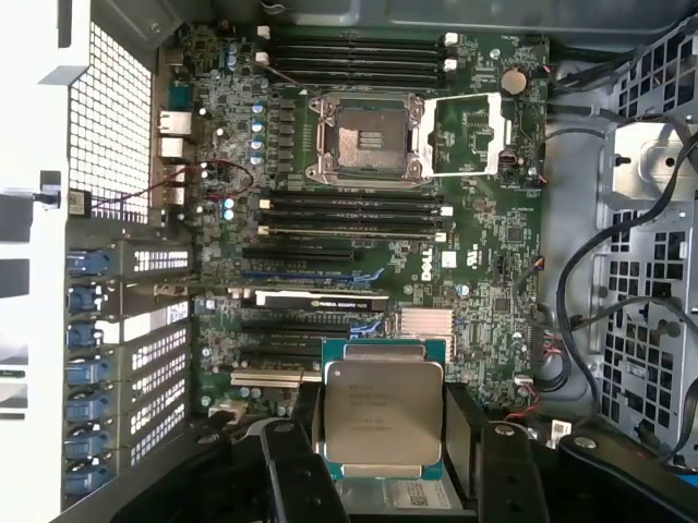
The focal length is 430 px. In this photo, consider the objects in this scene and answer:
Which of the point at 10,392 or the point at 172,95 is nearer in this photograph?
the point at 172,95

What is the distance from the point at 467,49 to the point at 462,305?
8.28 inches

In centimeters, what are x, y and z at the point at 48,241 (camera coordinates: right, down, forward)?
(-14.5, -1.2, 20.5)

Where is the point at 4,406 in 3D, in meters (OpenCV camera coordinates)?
(-0.292, 0.119, 0.361)

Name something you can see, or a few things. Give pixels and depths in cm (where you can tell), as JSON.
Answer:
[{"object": "motherboard", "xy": [480, 284], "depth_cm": 35.8}, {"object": "looping red wire", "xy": [224, 180]}, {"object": "cpu", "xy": [385, 410], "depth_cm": 15.6}, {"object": "dark expansion connectors", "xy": [317, 301], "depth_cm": 28.7}]

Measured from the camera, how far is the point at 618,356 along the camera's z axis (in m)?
0.345

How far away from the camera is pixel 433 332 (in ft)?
1.154

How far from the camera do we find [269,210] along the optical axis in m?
0.342

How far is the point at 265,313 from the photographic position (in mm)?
357

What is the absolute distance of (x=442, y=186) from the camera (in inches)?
13.94

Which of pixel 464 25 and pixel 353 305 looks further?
pixel 464 25

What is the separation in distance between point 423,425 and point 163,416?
229 millimetres

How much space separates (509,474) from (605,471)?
0.024 m

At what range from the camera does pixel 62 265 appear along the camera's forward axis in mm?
206

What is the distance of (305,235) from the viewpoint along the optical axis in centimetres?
35.4

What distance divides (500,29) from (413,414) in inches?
12.79

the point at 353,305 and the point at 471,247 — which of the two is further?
the point at 471,247

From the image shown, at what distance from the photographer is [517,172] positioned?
1.160 feet
